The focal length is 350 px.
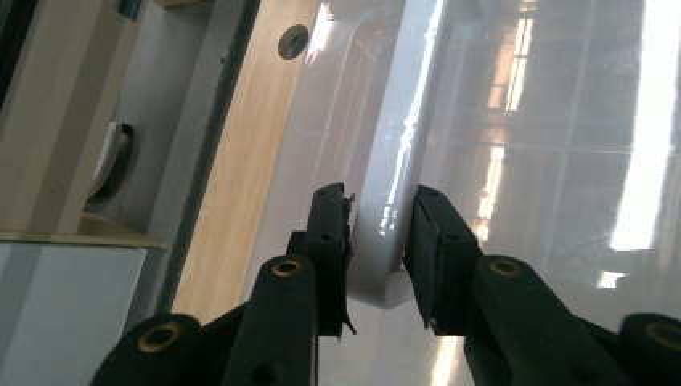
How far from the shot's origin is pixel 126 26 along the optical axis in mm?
1222

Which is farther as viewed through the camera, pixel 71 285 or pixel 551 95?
pixel 71 285

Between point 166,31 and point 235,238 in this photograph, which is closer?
point 235,238

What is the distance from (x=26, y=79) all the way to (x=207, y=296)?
3.497 ft

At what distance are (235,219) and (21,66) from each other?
3.467 ft

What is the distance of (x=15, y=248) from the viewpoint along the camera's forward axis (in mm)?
1044

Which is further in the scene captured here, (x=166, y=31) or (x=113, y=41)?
(x=166, y=31)

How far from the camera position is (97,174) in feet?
5.308

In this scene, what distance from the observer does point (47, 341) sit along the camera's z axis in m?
1.155

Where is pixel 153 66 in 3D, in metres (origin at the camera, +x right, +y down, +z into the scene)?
(-0.946, -0.633, 1.744)

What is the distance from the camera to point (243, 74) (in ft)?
1.612

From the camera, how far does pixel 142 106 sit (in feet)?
5.677

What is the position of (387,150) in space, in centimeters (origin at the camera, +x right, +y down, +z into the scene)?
(1.3, -1.2, 9.7)

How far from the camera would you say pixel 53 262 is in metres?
1.131

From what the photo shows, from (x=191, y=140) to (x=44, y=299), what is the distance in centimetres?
75.2

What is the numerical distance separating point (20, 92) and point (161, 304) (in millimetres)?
867

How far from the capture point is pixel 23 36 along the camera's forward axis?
77.1 cm

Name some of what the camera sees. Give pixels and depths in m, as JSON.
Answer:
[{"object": "white handle bar", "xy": [394, 193], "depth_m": 0.094}]
